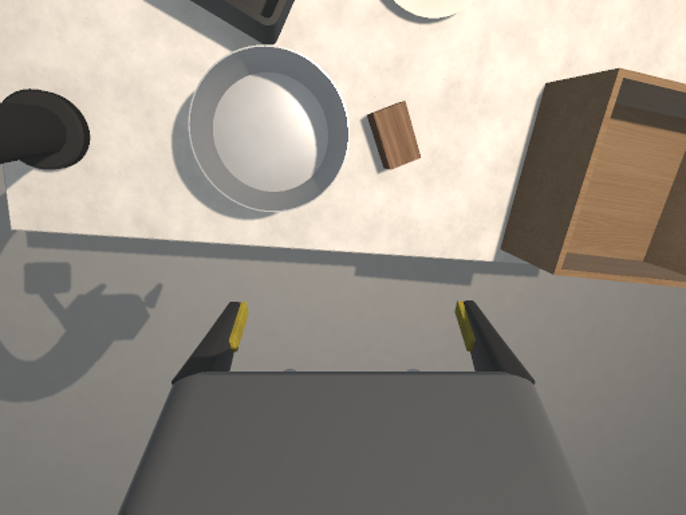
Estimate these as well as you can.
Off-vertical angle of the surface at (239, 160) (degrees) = 90
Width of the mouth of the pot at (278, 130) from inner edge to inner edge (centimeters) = 17.0
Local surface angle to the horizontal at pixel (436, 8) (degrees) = 23
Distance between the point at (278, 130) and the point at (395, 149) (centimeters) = 15.8
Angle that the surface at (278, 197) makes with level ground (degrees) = 80
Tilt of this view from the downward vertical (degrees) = 20
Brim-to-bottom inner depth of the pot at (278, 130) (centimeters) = 8.9
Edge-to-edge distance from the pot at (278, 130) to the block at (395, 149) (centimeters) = 4.9
